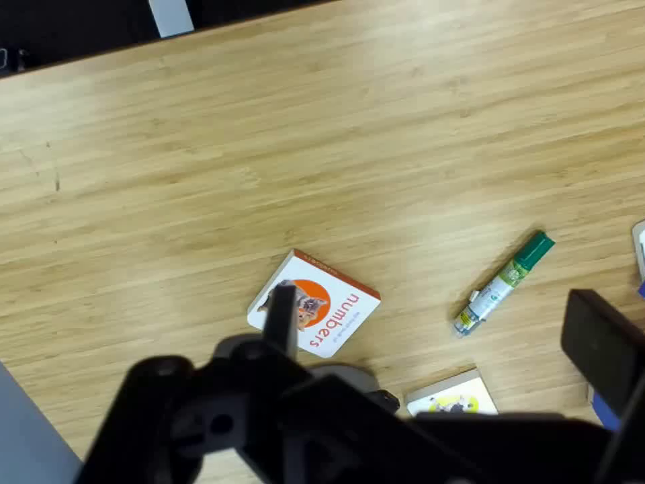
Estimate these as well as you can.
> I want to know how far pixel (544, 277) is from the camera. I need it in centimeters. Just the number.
49.8
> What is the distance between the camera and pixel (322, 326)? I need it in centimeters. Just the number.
50.1
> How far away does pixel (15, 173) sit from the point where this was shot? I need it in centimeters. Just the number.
41.2
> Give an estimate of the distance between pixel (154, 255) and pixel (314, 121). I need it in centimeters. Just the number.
19.4
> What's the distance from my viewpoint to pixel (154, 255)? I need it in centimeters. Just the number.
46.1
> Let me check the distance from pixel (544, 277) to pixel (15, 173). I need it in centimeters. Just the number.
49.4
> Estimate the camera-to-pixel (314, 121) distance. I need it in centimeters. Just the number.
40.1
